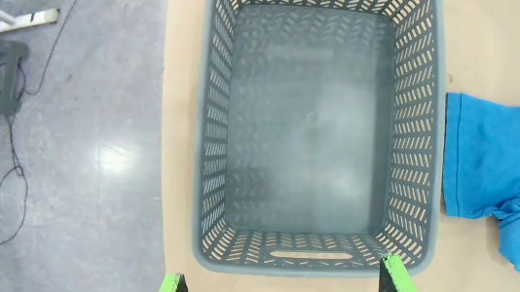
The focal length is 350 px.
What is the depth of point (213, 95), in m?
0.331
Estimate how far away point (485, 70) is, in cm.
42.8
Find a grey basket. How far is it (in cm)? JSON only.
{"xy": [322, 121], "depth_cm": 42.1}
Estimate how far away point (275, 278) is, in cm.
43.5
